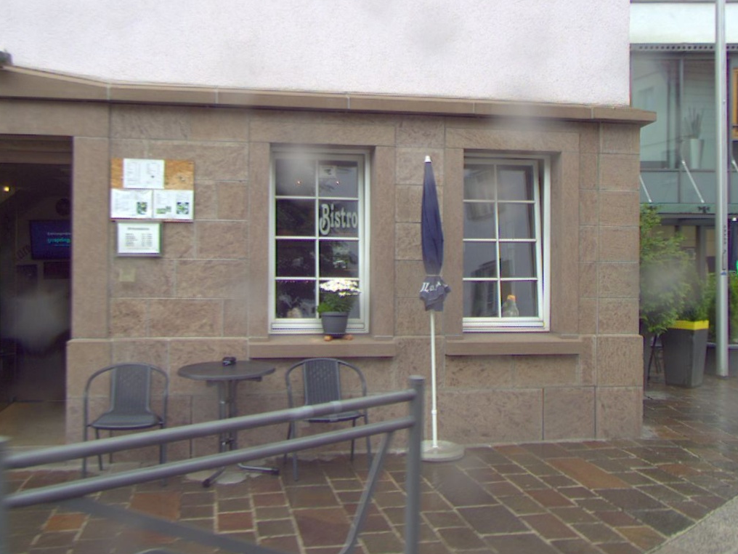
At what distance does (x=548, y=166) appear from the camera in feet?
20.1

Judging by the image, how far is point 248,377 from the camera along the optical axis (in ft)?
16.9

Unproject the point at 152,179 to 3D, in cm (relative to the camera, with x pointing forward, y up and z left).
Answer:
(525, 70, 162)

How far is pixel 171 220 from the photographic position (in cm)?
528

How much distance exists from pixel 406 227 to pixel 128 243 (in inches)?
84.3

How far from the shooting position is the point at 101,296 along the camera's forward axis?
204 inches

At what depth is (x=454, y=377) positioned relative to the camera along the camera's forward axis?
5793mm

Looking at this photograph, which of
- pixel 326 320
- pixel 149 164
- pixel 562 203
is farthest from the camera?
pixel 562 203

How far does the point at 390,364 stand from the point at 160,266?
192 centimetres

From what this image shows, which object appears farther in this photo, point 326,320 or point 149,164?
point 326,320

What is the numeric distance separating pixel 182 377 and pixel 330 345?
1128 mm

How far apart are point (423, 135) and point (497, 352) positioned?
177 cm

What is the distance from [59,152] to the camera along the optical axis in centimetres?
525

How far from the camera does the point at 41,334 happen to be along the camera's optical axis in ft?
35.9

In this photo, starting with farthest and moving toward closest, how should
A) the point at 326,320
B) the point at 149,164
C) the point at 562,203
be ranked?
the point at 562,203 → the point at 326,320 → the point at 149,164

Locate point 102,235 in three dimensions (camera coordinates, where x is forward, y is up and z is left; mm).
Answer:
(5190, 295, 1984)

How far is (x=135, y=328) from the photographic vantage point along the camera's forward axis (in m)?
5.25

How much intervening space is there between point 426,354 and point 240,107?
2330 mm

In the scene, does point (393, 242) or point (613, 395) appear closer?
point (393, 242)

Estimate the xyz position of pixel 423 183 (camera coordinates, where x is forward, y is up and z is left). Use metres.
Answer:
(5.40, 0.68, -0.40)

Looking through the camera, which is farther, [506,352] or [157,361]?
[506,352]

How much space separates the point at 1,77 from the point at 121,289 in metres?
1.68

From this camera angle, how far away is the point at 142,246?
17.2 ft
